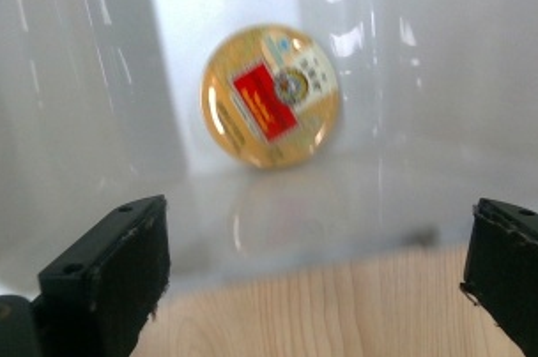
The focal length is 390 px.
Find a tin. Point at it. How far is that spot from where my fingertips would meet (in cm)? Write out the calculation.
Where the fingertips would meet: pixel (309, 223), depth ≈ 11.2 cm
Tin: pixel (271, 96), depth ≈ 18.7 cm
Forward = object depth - fingertip depth = 18.7 - 11.2 = 7.5 cm
Right of the fingertips ≈ -1.2 cm
Down from the fingertips ≈ -5.7 cm
Distance = √(forward² + right² + down²) = √(7.5² + (-1.2)² + (-5.7)²) = 9.5 cm
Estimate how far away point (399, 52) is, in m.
0.220
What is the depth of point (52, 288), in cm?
6.2
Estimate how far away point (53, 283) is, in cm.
6.2
